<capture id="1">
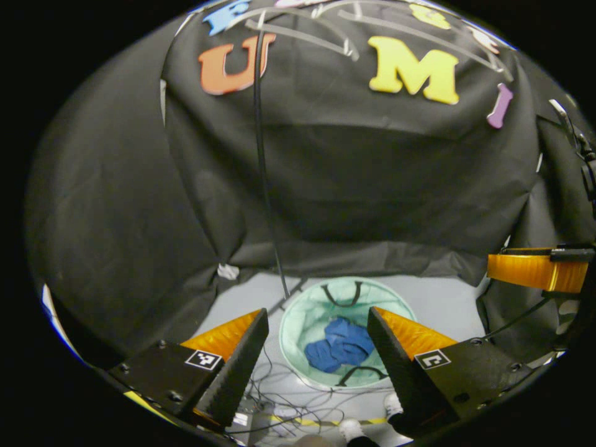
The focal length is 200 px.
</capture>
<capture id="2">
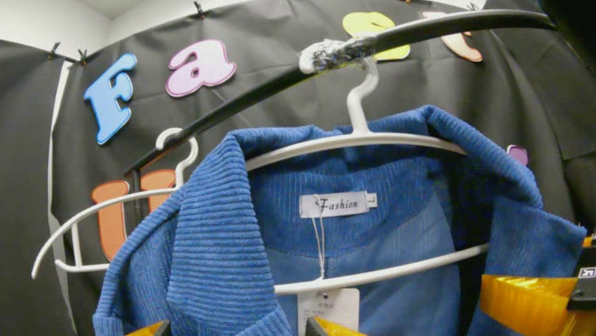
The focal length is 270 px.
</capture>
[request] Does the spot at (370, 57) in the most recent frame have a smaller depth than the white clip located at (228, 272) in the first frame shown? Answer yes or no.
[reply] yes
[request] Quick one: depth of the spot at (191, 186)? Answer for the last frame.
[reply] ~12.9 centimeters
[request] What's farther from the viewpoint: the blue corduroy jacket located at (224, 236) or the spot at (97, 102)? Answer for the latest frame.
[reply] the spot at (97, 102)
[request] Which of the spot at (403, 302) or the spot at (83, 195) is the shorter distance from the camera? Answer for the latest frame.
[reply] the spot at (403, 302)
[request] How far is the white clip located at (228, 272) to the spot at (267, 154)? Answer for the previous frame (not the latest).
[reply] ~72.0 centimeters
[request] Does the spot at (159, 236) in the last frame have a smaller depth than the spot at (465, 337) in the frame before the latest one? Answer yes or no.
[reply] yes
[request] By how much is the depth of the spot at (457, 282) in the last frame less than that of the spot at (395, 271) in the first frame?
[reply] 77.4 centimeters
